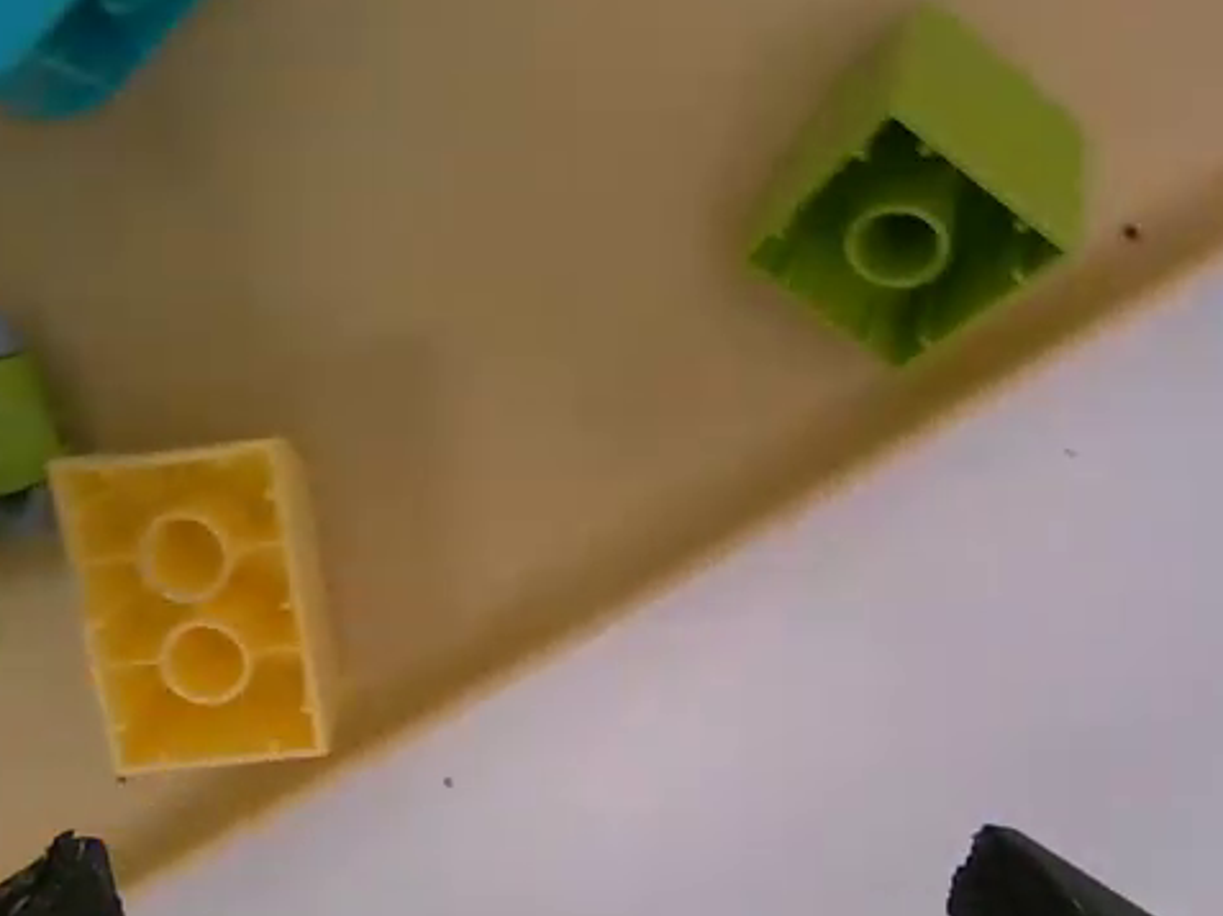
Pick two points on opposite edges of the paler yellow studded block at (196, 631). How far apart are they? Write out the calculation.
Actual size ≈ 4.8 cm
Opposite edges: (179, 452), (210, 763)
Size in the image = √((210 - 179)² + (763 - 452)²) = 313 px
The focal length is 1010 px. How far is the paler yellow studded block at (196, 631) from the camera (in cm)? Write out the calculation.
Depth = focal length · actual size / size in the image = 1010 · 4.8 / 313 = 15.5 cm
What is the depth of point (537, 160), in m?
0.153
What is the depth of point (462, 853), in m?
0.185
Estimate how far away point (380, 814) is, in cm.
18.2
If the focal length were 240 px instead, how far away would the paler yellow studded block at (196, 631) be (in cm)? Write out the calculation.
Depth = focal length · actual size / size in the image = 240 · 4.8 / 313 = 3.7 cm
